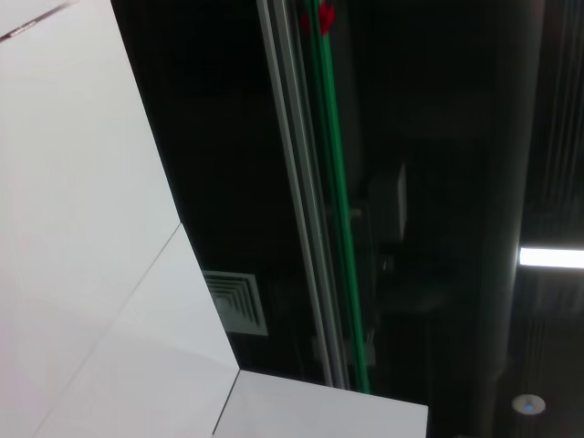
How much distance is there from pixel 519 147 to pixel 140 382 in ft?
6.551

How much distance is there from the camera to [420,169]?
259.1cm

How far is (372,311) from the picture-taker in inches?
133.58

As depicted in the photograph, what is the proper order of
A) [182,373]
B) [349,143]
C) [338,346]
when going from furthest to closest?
[338,346] > [349,143] > [182,373]

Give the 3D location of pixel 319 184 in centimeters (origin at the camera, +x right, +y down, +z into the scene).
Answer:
(16.1, -17.7, 264.5)

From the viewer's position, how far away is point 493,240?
8.964 ft

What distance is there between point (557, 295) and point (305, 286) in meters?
1.312

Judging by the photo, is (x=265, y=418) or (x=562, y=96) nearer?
(x=265, y=418)

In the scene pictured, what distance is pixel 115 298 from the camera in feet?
2.627

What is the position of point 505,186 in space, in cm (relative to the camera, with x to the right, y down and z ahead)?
(97.8, -15.8, 250.2)

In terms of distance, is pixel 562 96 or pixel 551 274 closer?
pixel 562 96

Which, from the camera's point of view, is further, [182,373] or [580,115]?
[580,115]

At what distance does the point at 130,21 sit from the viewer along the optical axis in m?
2.349

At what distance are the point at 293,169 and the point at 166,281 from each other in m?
1.677

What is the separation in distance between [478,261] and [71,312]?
2.484 metres

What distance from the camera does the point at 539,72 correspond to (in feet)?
7.031

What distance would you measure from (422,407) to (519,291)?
209.6 centimetres

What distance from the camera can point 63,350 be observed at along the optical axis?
70.6 cm

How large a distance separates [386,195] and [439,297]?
0.759 metres

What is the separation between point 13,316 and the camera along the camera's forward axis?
631 millimetres

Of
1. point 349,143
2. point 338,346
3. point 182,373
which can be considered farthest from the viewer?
point 338,346

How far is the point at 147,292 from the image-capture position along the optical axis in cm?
87.5

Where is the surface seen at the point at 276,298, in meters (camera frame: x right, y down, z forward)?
(-0.059, 0.453, 3.259)
